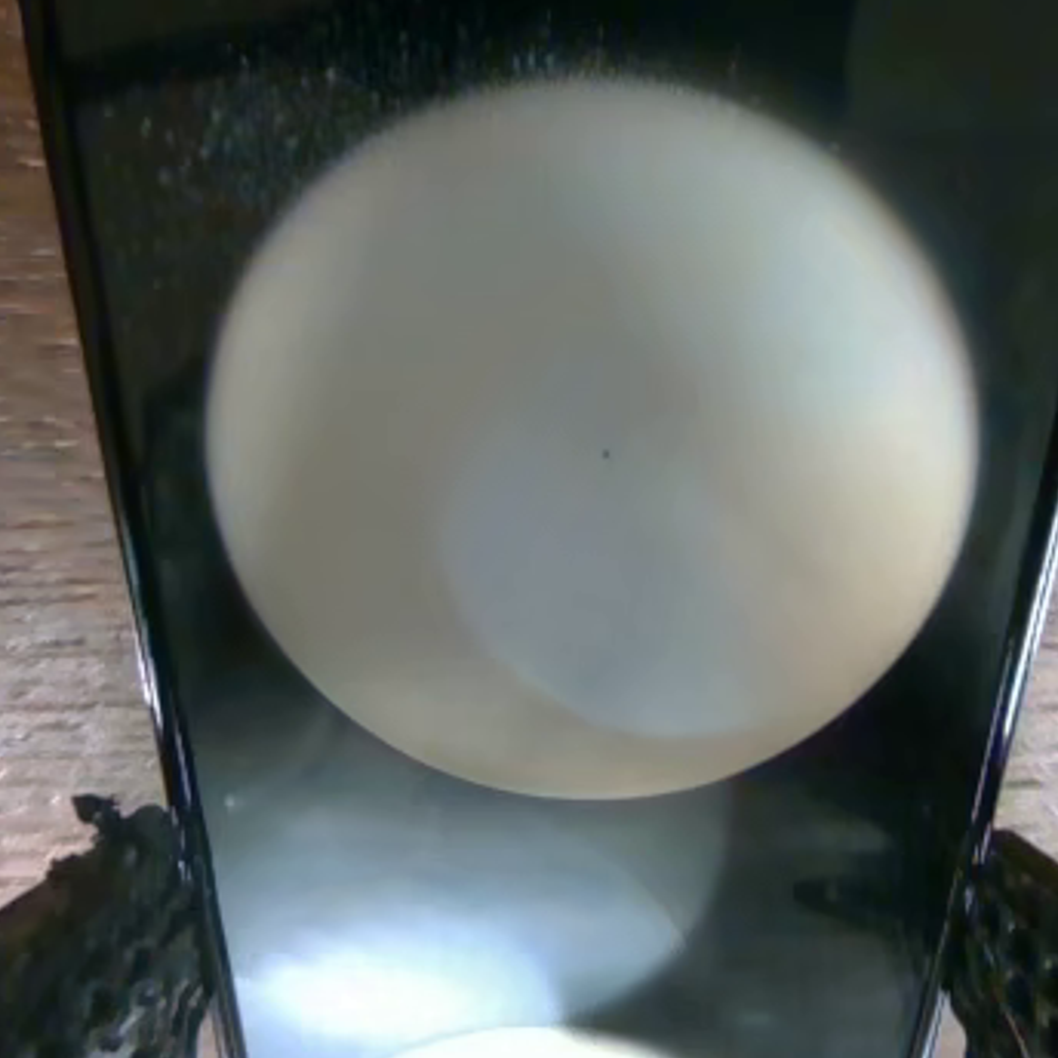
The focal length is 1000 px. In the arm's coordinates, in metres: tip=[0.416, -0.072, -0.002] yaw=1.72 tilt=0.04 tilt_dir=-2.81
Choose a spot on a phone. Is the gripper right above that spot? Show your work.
Phone: pixel (595, 496)
Where the gripper would land: (588, 877)
Error right in the image ≈ 0.000 m
Error up in the image ≈ 0.040 m
Image right, in the arm's axes = (cos(yaw), sin(yaw)) = (cos(1.72), sin(1.72)) = (-0.149, 0.989)
Image up, in the arm's axes = (-sin(yaw), cos(yaw)) = (-0.989, -0.149)
Move = error right * image right + error up * image up = 0.000 * (-0.149, 0.989) + 0.040 * (-0.989, -0.149) = (-0.040, -0.006) m
Target = tip + move = (0.416, -0.072) + (-0.040, -0.006) = (0.376, -0.078) m
Length of the move = sqrt((-0.040)^2 + (-0.006)^2) = 0.040 m
Lined up (within 0.02 m)? 0.040 >= 0.02, so no
